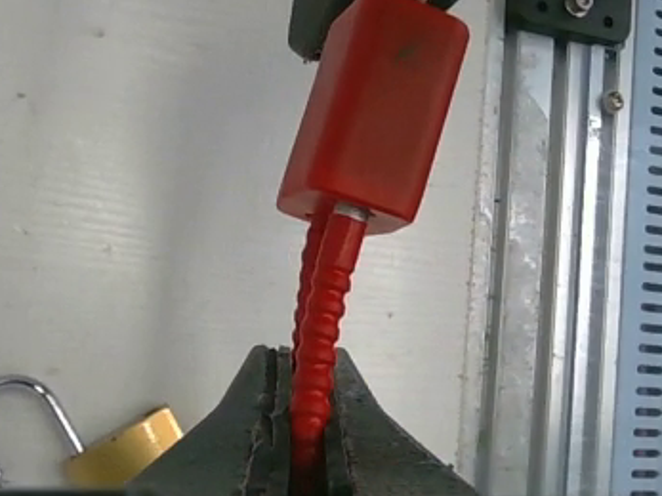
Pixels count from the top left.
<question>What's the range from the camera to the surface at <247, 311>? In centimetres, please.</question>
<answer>Somewhere near 33.2 cm.</answer>
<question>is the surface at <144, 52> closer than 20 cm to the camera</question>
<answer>No.</answer>
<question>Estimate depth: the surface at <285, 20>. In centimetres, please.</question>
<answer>About 34.8 cm.</answer>
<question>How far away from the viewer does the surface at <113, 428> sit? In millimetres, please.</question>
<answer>310 mm from the camera.</answer>
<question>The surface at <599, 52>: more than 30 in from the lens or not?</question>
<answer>No.</answer>
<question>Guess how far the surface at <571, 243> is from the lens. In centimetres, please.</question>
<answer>That's 39.1 cm.</answer>
